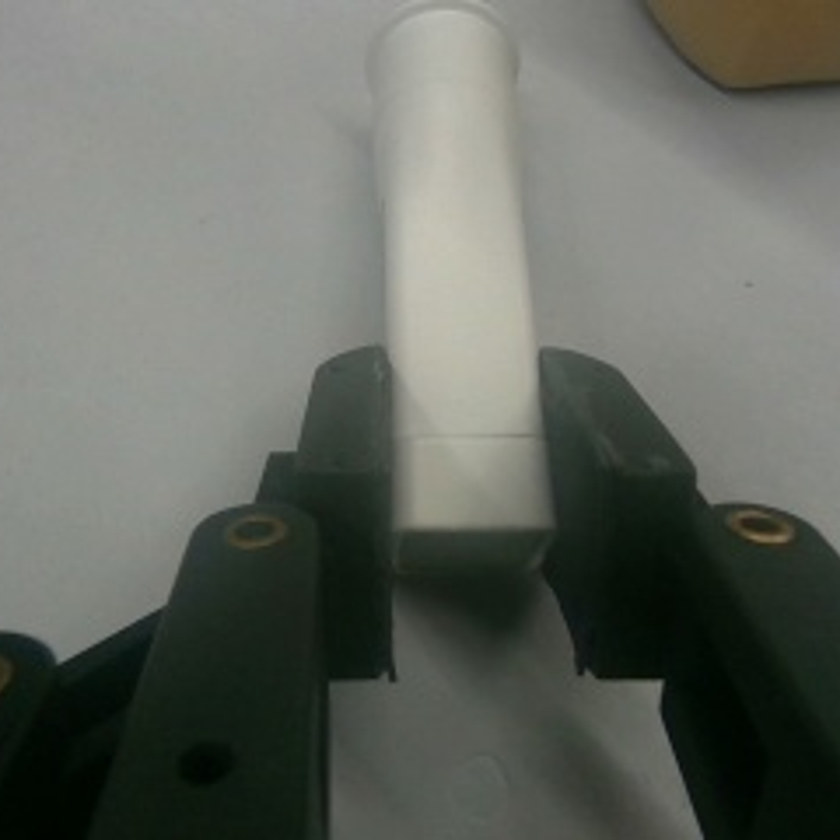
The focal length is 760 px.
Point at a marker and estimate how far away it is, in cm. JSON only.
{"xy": [456, 246], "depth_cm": 9.1}
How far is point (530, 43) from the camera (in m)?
0.156
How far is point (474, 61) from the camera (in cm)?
10.5
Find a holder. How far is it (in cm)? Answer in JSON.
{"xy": [803, 36], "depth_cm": 13.5}
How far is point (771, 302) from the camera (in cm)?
12.6
